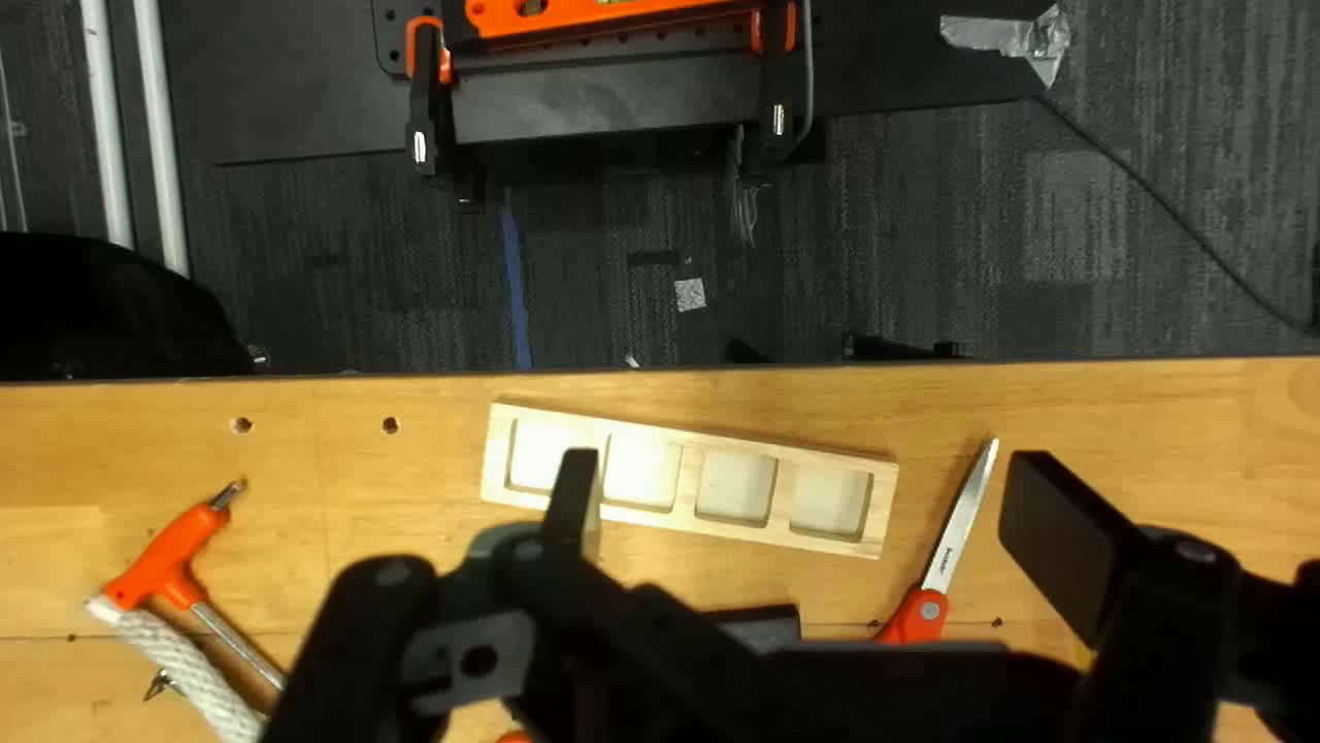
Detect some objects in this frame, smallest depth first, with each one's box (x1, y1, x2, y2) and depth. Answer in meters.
1. orange handle hex key: [103, 481, 285, 690]; 0.406 m
2. wooden tray: [481, 403, 898, 559]; 0.407 m
3. white braided rope: [85, 594, 262, 743]; 0.407 m
4. orange scissors: [874, 439, 999, 645]; 0.409 m

